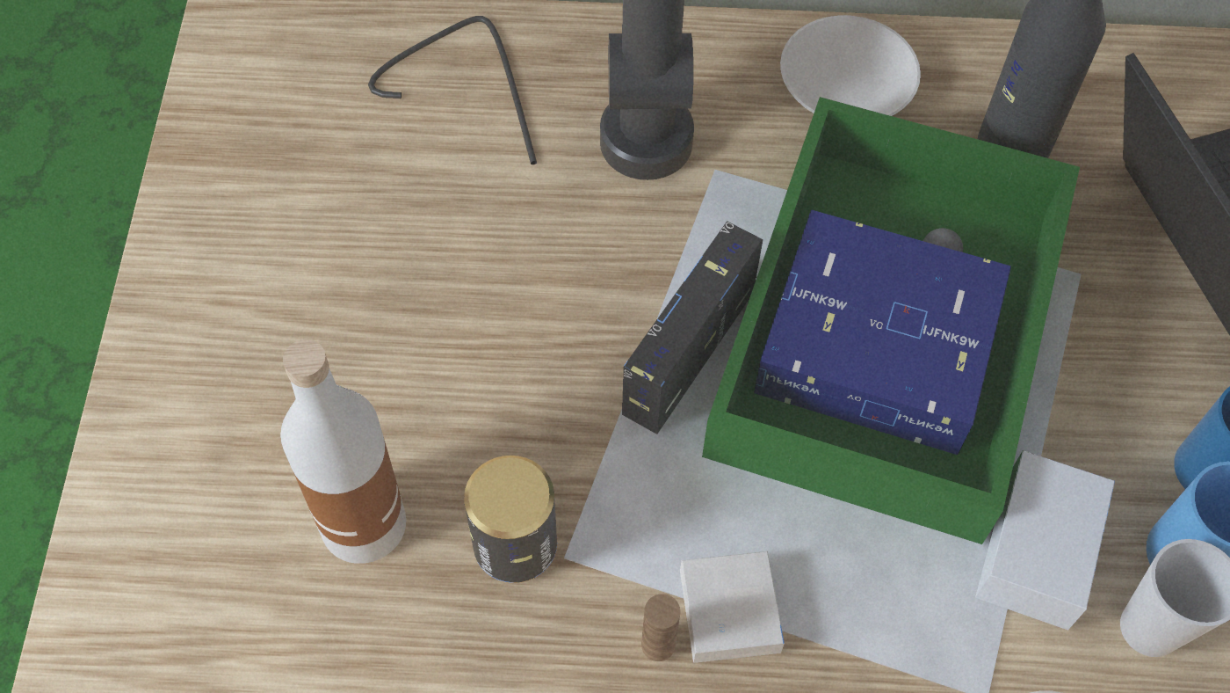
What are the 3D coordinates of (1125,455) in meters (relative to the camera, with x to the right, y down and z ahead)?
(0.469, 0.101, 1.321)

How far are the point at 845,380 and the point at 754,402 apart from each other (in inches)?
3.85

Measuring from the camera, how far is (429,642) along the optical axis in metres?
1.23

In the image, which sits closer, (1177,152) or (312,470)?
(312,470)

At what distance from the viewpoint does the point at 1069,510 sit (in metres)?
1.23

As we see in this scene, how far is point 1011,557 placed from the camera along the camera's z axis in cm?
121.0

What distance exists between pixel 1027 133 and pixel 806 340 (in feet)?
1.10

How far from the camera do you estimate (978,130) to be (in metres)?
1.51

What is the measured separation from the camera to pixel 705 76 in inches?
60.51

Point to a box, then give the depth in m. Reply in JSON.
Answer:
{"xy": [690, 327], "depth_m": 1.271}

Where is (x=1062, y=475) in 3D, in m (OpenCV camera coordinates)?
(0.389, 0.112, 1.248)

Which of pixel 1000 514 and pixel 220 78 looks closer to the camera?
pixel 1000 514

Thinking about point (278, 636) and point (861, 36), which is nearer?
point (278, 636)

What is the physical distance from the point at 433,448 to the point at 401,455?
1.18 inches

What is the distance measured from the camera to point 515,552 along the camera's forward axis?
1.19 meters

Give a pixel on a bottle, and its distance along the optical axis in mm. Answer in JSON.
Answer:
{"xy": [340, 460], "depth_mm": 1092}

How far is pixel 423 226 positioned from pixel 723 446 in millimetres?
389

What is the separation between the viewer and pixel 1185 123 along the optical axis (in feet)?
4.97

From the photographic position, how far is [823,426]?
1.33 meters
